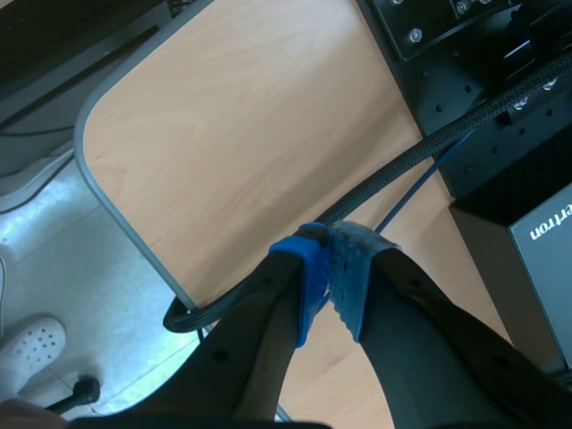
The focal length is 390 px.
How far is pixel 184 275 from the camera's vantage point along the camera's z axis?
318 mm

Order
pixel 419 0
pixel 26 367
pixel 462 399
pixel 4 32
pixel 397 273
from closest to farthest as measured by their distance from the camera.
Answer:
pixel 462 399, pixel 397 273, pixel 419 0, pixel 4 32, pixel 26 367

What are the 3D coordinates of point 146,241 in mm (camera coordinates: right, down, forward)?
(-109, 22, 308)

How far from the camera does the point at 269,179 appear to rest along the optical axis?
314 mm

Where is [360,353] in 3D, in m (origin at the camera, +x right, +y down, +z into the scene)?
(0.070, 0.131, 0.363)

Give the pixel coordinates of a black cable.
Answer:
(384,174)

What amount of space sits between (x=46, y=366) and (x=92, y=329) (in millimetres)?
164

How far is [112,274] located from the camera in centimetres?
105.3

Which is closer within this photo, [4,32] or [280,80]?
[280,80]

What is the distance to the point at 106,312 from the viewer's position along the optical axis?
3.506ft

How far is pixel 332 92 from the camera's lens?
1.016 feet

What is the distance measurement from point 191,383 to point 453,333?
0.049 metres

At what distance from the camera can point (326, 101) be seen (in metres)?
0.310

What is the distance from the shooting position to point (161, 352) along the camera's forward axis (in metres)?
1.120

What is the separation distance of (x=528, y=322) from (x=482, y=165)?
14.3cm

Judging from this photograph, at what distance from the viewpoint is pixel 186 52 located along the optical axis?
0.928ft

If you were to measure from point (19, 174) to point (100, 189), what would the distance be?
0.840 metres

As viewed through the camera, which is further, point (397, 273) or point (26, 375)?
point (26, 375)
